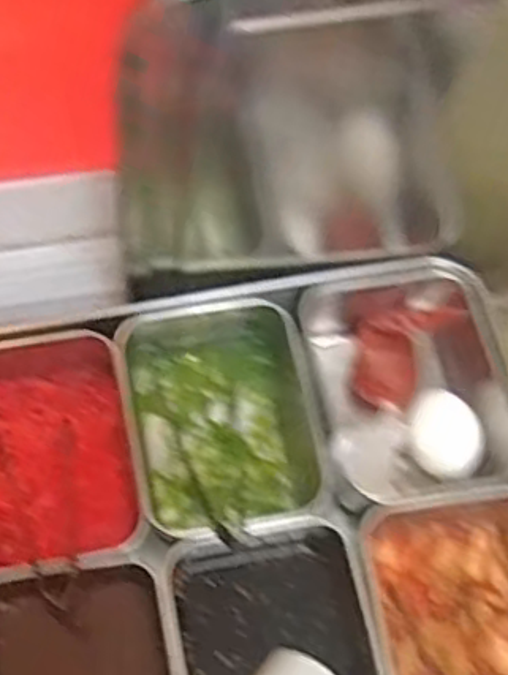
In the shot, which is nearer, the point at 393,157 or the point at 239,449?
the point at 239,449

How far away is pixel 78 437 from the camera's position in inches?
21.40

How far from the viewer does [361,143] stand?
0.63 metres

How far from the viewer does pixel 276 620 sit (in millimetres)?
511

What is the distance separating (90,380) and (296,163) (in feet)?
0.67

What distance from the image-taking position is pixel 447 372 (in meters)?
0.60

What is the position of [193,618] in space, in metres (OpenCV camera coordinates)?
(-0.035, 0.165, 0.512)

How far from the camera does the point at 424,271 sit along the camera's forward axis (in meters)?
0.55

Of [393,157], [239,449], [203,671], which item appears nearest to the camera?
[203,671]

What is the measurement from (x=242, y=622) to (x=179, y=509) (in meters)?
0.08

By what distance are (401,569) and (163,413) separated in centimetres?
17.2

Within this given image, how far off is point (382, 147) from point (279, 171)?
75mm

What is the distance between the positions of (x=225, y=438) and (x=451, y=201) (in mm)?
199

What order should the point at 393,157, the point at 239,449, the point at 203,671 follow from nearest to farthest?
the point at 203,671 → the point at 239,449 → the point at 393,157

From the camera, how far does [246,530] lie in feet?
1.58

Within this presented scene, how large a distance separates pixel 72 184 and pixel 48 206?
0.02 meters

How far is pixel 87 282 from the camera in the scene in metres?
0.56

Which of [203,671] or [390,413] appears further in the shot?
[390,413]

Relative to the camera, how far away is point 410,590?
0.53 meters

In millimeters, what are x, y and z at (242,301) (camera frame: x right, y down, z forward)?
(-7, -21, 542)

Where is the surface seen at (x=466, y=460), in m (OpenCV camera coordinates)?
(0.126, 0.075, 0.549)

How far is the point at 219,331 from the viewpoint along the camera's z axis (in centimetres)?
57.4
